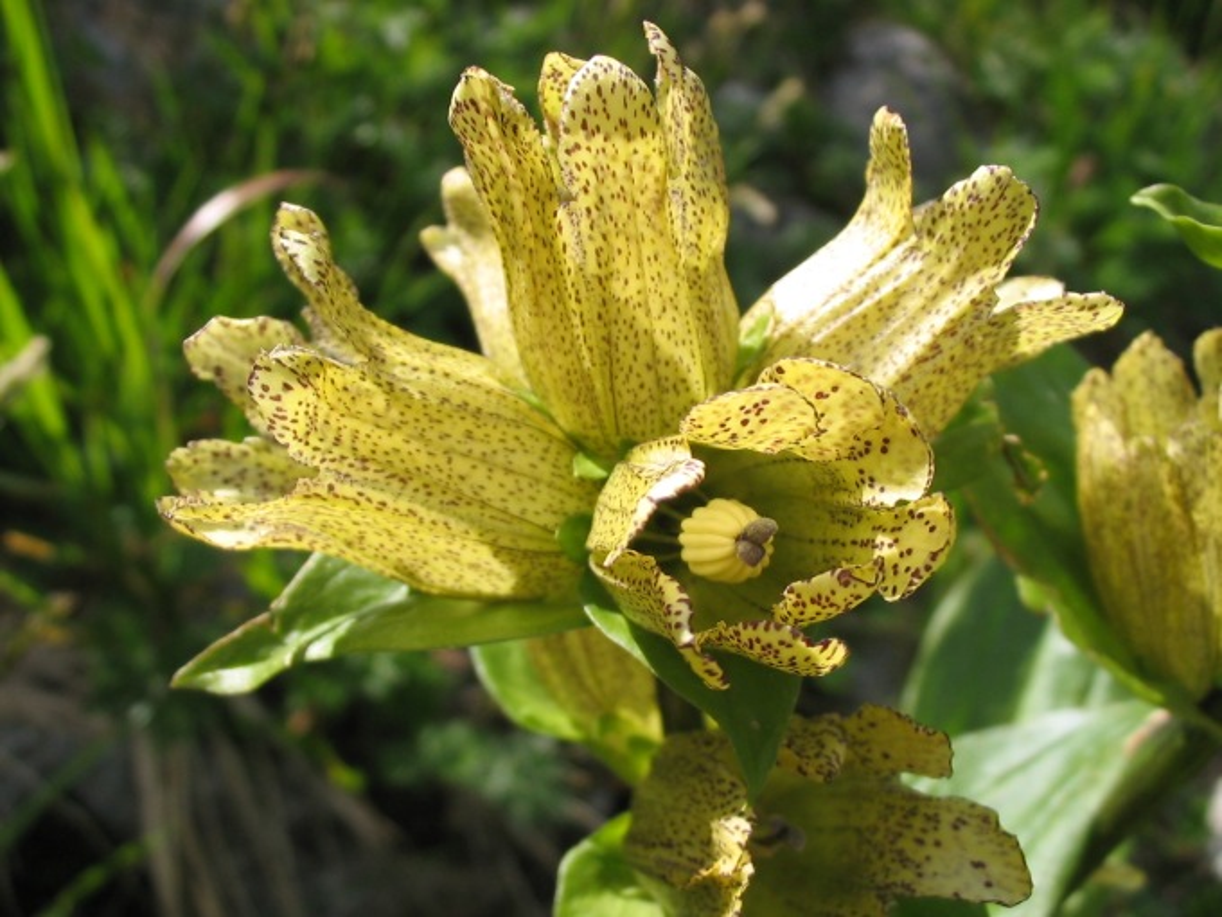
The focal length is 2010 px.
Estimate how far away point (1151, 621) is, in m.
0.179
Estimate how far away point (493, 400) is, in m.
0.159
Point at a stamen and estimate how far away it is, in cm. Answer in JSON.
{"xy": [726, 542], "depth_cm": 15.1}
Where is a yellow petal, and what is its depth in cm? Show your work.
Location: (606, 240)
Opposite edges: (563, 56), (649, 437)
Size in pixels = √((649 - 563)² + (437 - 56)²) = 391 px
Actual size ≈ 3.0 cm
Distance from the camera = focal length · actual size / size in pixels = 2010 · 3.0 / 391 = 15.4 cm
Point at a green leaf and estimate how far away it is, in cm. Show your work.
Location: (360, 626)
Opposite edges: (177, 673), (575, 601)
Size in pixels = √((575 - 177)² + (673 - 601)²) = 404 px
Actual size ≈ 3.2 cm
Distance from the camera = focal length · actual size / size in pixels = 2010 · 3.2 / 404 = 15.9 cm
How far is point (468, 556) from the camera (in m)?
0.157
